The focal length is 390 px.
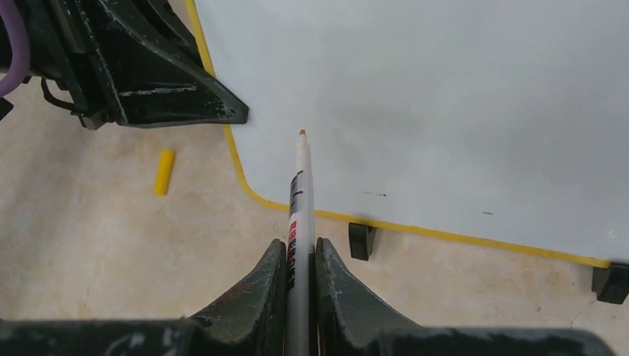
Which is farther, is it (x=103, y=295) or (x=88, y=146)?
(x=88, y=146)

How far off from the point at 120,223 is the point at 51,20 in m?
0.201

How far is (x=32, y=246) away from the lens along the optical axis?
0.384 meters

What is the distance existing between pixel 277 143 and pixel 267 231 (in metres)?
0.091

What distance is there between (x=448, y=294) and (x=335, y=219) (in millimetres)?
99

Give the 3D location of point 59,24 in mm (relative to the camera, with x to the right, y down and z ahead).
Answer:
(-141, -85, 214)

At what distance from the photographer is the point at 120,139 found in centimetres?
38.6

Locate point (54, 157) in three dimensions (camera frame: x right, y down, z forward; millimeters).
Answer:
(-275, -22, 406)

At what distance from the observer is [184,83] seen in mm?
239

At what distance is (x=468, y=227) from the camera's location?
0.795 ft

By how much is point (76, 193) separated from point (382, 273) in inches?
12.32

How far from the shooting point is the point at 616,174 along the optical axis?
189mm

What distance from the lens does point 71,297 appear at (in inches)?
13.99

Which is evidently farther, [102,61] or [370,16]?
[102,61]

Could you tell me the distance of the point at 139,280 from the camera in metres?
0.339

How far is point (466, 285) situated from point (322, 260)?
189 millimetres

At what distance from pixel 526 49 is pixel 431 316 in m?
0.181

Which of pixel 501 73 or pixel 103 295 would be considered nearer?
pixel 501 73

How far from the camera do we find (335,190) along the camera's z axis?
264 mm

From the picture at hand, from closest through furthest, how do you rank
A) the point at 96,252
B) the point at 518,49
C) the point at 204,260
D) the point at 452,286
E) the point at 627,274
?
the point at 518,49 → the point at 627,274 → the point at 452,286 → the point at 204,260 → the point at 96,252

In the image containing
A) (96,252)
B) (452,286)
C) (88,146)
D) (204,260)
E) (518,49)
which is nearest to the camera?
(518,49)

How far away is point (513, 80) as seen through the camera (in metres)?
0.181

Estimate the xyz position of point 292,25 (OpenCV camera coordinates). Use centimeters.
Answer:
(-1.2, -7.9, 20.4)
